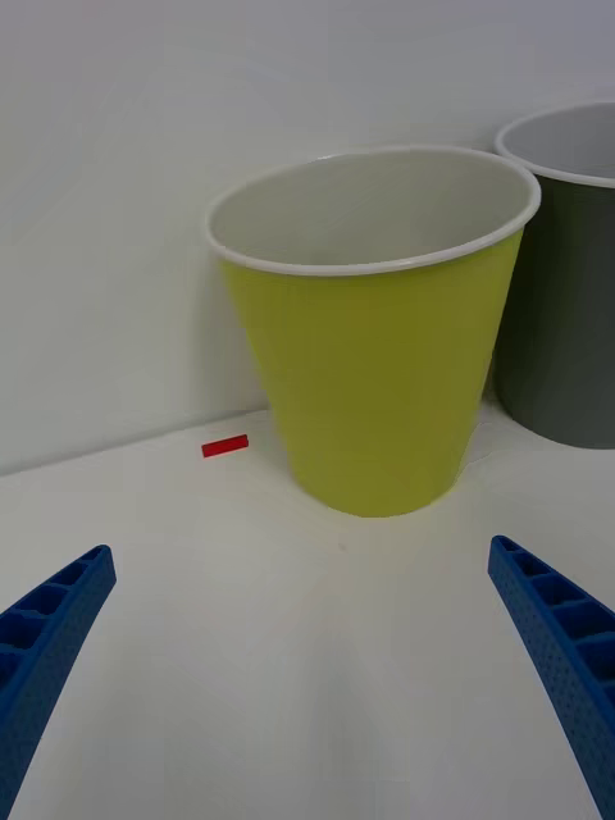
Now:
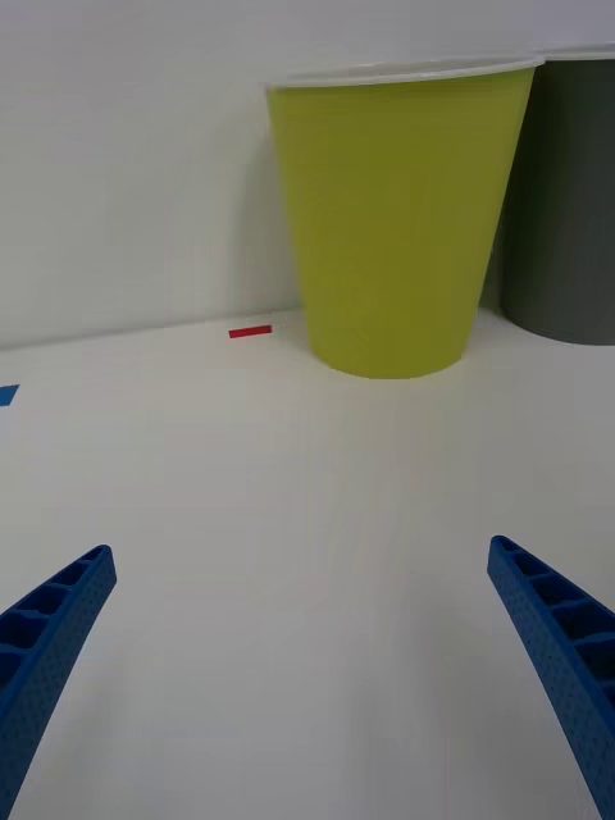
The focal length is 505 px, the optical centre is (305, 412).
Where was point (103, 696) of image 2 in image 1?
out of view
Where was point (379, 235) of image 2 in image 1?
[355, 402]
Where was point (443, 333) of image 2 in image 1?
[435, 470]
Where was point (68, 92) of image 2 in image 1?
out of view
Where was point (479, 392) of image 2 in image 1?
[478, 533]
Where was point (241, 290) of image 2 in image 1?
[209, 396]
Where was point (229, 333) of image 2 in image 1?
[202, 449]
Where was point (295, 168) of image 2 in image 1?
[250, 334]
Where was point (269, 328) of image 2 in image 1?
[245, 440]
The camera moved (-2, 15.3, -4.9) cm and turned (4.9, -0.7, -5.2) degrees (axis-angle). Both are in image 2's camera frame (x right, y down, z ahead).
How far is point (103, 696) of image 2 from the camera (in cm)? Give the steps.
Match in image 1: out of view, so can't triangulate
Depth ≈ 23.8 cm
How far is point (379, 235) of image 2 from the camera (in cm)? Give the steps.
Match in image 1: (355, 402)
Lens distortion: small
Corrected for the turn = (355, 402) rotated by (-4.9, 0.7, 5.2) degrees = (360, 450)
Parallax in y = 450 - 235 = 215 px
Pixels from centre = 450 - 412 = 38 px
Depth = (focal length × move down - pixels from centre × move ahead) / parallax = (505 × 15.3 - 38 × (-4.9)) / 215 = (7726.5 - (-186.2)) / 215 = 7912.7 / 215 = 36.8 cm
